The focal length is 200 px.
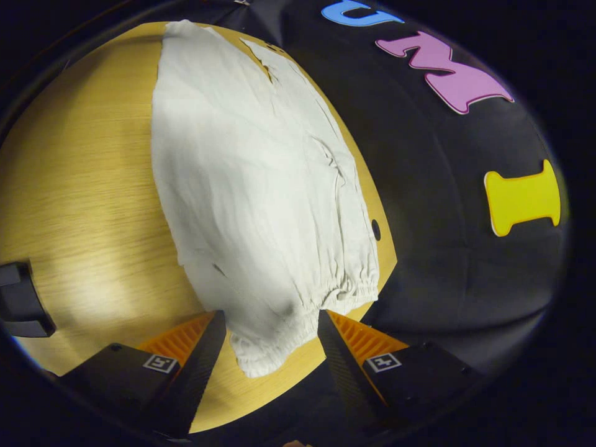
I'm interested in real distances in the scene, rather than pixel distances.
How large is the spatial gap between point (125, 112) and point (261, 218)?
17.4 centimetres

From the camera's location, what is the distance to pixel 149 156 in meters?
0.112

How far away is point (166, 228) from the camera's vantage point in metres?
0.116

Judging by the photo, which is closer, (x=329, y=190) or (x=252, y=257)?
(x=252, y=257)

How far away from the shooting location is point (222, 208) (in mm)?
146

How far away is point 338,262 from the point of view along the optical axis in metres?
0.244

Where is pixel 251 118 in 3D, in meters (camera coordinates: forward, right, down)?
(0.204, -0.051, -0.143)

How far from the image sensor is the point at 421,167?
1.302ft

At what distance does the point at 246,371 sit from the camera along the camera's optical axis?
0.118 meters

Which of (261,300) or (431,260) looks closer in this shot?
(261,300)

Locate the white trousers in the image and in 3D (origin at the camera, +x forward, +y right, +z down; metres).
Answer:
(251,186), at (0.175, -0.042, -0.038)

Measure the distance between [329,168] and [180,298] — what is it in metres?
0.288

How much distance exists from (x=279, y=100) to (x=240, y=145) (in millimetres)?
185

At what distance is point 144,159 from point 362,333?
0.206m

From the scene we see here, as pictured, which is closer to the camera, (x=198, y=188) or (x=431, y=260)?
(x=198, y=188)

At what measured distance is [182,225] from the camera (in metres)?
0.124

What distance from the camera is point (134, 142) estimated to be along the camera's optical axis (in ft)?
0.336

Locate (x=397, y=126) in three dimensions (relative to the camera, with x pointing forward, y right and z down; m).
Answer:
(0.403, 0.262, -0.274)

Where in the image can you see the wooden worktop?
(76, 186)
